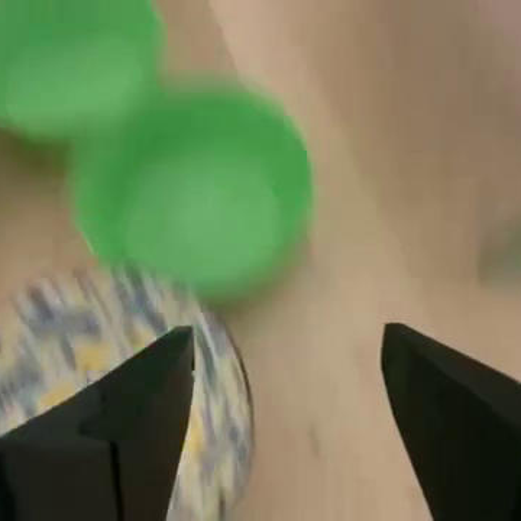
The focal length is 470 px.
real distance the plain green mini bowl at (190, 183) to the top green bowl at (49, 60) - 5 inches
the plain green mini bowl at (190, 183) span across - 5 inches
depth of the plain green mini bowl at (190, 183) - 10 inches
